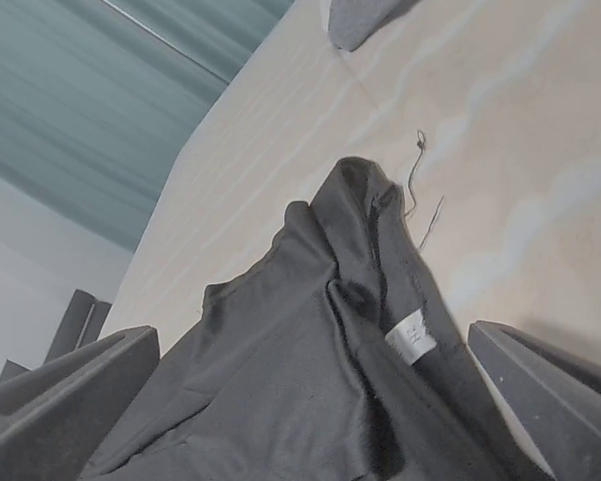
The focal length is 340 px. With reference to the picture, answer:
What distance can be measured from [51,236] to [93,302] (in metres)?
0.565

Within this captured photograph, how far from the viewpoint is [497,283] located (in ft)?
0.389

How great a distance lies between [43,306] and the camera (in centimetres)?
201.3

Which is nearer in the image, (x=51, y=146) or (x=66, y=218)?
(x=51, y=146)

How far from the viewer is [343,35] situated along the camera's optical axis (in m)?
0.325

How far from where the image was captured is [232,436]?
0.189 meters

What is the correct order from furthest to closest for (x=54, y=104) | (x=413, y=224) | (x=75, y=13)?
(x=54, y=104)
(x=75, y=13)
(x=413, y=224)

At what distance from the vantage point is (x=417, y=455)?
4.15 inches

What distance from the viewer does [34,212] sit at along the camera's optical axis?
2114 millimetres

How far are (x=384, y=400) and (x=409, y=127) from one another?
153 mm

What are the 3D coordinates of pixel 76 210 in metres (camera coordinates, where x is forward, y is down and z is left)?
(2.308, -0.156, 1.683)

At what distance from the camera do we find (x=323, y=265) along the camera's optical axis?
0.201 m

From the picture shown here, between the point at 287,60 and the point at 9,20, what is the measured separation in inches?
73.60

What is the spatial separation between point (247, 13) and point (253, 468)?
1.662m

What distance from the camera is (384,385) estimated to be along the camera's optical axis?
0.128 m

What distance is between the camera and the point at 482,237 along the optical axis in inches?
5.16

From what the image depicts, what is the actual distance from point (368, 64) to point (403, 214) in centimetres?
18.2

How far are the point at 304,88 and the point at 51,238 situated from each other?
2.525 meters

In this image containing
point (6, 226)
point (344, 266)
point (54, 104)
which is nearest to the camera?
point (344, 266)

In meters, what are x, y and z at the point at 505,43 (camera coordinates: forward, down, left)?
(0.152, -0.105, -0.117)

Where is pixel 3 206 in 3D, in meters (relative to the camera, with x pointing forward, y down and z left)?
(1.949, -0.130, 2.086)

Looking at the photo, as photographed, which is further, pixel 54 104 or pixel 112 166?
pixel 112 166

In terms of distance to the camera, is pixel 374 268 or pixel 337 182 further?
pixel 337 182
